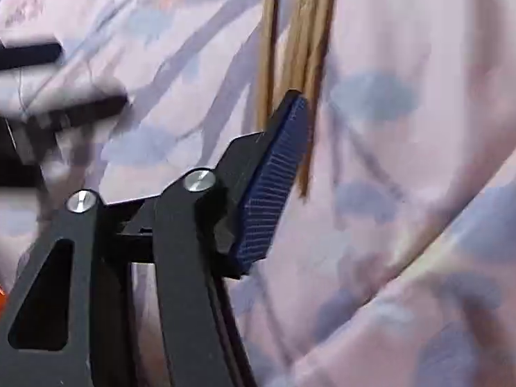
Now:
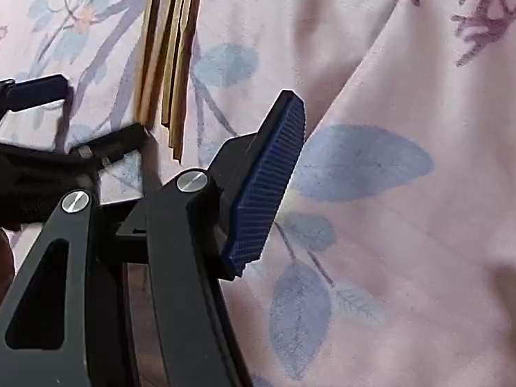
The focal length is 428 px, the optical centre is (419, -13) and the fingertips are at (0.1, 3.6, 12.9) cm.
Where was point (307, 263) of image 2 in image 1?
[463, 323]
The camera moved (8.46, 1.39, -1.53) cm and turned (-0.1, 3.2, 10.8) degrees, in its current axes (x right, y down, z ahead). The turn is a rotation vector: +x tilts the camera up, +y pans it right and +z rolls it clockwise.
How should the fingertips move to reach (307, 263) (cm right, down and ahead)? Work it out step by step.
Match in image 1: (463, 323)
Lens distortion: too large to triangulate
Estimated depth ≈ 15.0 cm
Right of the camera ≈ -4.8 cm
Down from the camera ≈ 11.7 cm
From the fingertips = (right, down, depth) - fingertips = (-4.8, 11.7, 15.0) - (0.1, 3.6, 12.9) = (-4.9, 8.1, 2.1) cm
Is that point where the fingertips would close? no
